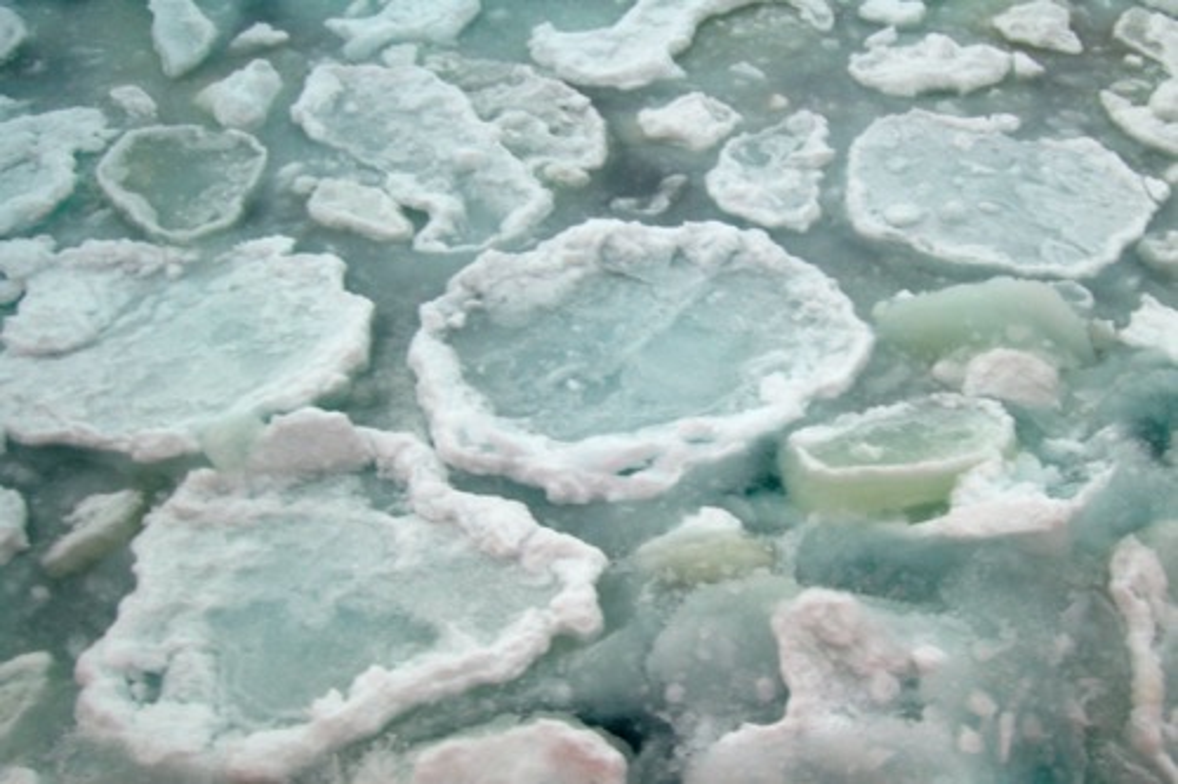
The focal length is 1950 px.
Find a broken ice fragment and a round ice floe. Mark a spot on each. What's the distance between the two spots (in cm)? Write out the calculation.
Broken ice fragment: at (321, 603), depth ≈ 423.5 cm
Round ice floe: at (627, 354), depth ≈ 484.8 cm
Difference across the image ≈ 87.6 cm
Depth difference = 484.8 - 423.5 = 61.3 cm
Distance = √(difference across the image² + depth difference²) = √(87.6² + 61.3²) = 106.9 cm
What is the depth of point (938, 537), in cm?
426.3
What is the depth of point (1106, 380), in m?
4.700
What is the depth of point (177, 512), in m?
4.446
